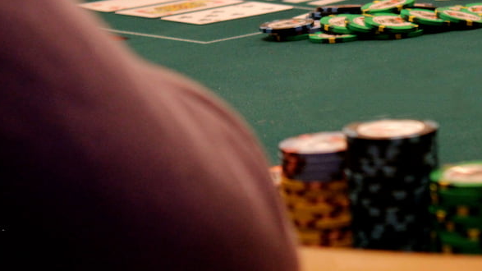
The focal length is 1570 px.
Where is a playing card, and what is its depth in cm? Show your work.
Location: (227, 13)
Opposite edges: (163, 19), (291, 6)
Size in the image = √((291 - 163)² + (19 - 6)²) = 129 px
Physical size ≈ 9.2 cm
Depth = focal length × physical size / size in the image = 1570 × 9.2 / 129 = 112.0 cm
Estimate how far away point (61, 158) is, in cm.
60.5
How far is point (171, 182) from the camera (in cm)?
61.9
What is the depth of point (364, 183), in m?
0.736
